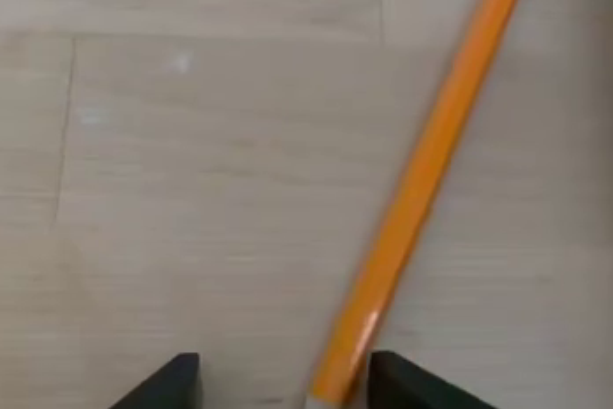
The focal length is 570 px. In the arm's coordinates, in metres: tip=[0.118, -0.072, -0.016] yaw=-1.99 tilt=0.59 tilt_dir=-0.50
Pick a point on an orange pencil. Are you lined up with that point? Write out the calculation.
Orange pencil: pixel (420, 196)
Where the gripper would land: (282, 374)
Error right in the image ≈ 0.027 m
Error up in the image ≈ 0.035 m
Image right, in the arm's axes = (cos(yaw), sin(yaw)) = (cos(-1.99), sin(-1.99)) = (-0.407, -0.913)
Image up, in the arm's axes = (-sin(yaw), cos(yaw)) = (0.913, -0.407)
Move = error right × image right + error up × image up = 0.027 × (-0.407, -0.913) + 0.035 × (0.913, -0.407) = (0.021, -0.039) m
Target = tip + move = (0.118, -0.072) + (0.021, -0.039) = (0.139, -0.111) m
Length of the move = √(0.021² + (-0.039)²) = 0.044 m
Lined up (within 0.02 m)? 0.044 ≥ 0.02, so no
